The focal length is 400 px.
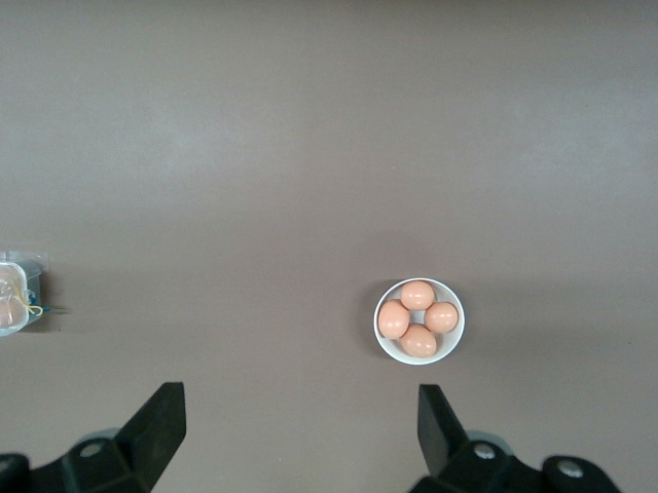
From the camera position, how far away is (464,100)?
528 mm

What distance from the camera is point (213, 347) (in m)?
0.59

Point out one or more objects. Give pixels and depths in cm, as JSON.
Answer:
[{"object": "bowl", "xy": [418, 320], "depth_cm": 54.7}, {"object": "box", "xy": [14, 296], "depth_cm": 54.5}]

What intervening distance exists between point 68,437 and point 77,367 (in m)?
0.12

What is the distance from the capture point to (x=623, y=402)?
57.2 cm

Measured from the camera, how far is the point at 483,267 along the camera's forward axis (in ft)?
1.82

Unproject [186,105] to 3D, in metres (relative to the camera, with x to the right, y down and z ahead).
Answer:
(-0.199, -0.197, 0.543)

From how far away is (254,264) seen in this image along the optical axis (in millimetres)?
569

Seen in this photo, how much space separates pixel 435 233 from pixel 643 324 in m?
0.32

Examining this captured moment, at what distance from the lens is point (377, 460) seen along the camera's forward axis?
599 mm

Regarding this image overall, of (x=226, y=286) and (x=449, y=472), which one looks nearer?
(x=449, y=472)

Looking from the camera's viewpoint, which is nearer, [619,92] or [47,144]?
[619,92]

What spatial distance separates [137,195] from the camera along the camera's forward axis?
22.15 inches

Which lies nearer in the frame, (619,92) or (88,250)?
(619,92)

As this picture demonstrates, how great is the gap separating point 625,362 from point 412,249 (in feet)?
1.15

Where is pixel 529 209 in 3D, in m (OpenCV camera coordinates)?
(0.273, -0.054, 0.543)

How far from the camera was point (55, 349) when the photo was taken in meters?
0.60

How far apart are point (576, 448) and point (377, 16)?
675mm
